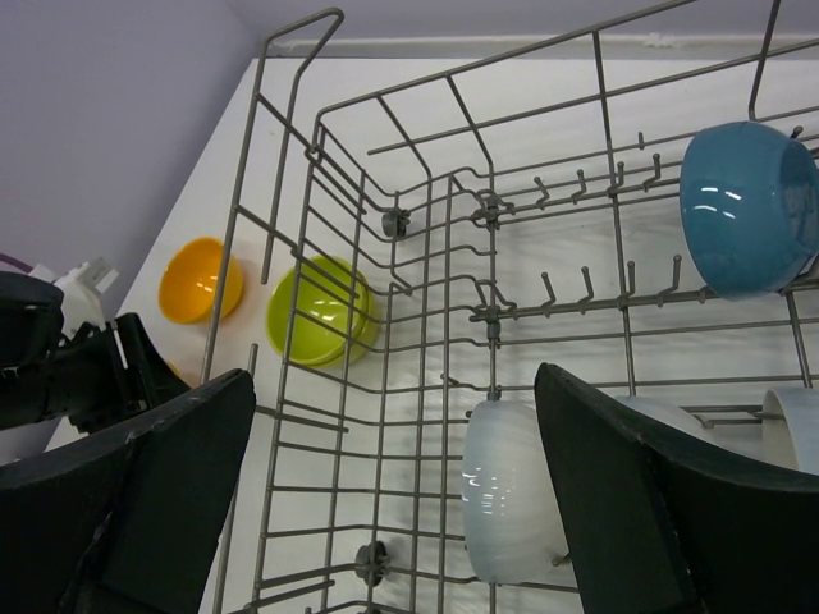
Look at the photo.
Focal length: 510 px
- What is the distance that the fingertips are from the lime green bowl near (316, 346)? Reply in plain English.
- approx 14.7 in
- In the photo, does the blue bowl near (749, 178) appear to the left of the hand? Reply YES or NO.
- NO
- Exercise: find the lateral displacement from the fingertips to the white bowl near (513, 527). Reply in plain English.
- From here, 2.5 in right.
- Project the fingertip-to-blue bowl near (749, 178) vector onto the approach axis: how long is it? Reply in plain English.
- The blue bowl near (749, 178): 6.2 in.
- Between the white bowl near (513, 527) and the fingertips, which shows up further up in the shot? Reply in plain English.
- In the shot, the fingertips appear further up.
